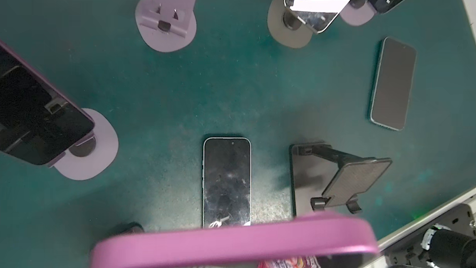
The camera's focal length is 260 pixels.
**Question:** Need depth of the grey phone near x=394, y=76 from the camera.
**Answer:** approx. 45.9 centimeters

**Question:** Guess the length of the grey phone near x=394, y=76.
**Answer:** approx. 14.9 centimeters

